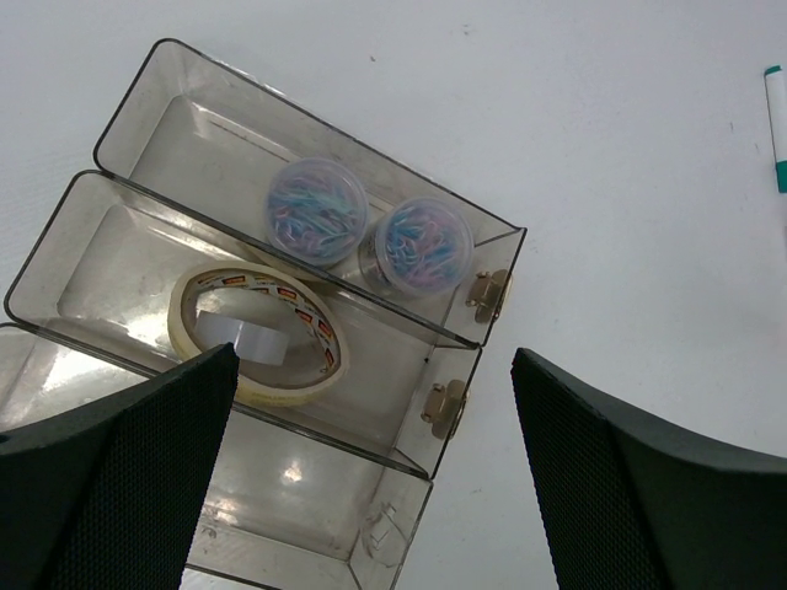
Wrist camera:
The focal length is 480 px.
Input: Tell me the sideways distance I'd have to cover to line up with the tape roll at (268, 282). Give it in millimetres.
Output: It comes to 69 millimetres left.
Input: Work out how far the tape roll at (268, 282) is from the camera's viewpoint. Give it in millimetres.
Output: About 289 millimetres from the camera.
